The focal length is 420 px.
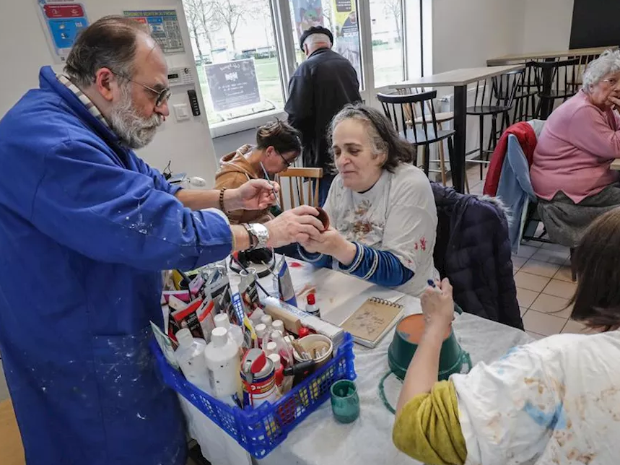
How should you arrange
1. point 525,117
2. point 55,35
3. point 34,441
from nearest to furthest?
point 34,441 < point 55,35 < point 525,117

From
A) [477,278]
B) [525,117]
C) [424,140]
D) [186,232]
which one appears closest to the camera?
[186,232]

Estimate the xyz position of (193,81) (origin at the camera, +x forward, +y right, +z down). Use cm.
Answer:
(280, -73, -95)

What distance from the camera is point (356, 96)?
10.7 ft

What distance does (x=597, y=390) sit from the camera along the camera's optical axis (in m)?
0.53

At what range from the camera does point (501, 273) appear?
1.50m

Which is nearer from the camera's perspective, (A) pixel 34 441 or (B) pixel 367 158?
(A) pixel 34 441

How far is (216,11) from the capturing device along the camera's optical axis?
3.32m

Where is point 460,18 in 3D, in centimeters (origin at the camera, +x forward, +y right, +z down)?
(513, 185, -260)

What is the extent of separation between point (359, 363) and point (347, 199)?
0.81 m

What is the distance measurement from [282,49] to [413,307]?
3.11m

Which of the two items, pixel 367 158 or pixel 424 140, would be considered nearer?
pixel 367 158

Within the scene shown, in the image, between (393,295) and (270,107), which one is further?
(270,107)

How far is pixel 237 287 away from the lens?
1.18 metres

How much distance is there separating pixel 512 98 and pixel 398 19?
1648mm

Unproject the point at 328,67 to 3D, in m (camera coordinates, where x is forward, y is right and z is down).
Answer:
(3.12, 0.14, -1.19)

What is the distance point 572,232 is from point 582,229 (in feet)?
0.20

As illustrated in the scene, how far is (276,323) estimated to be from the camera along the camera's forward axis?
1.08 m

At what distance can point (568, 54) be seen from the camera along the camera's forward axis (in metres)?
5.50

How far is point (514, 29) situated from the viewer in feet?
20.4

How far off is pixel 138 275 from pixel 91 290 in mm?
106

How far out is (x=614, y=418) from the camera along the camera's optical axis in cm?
52

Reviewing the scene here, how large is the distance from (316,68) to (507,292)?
2.26 m
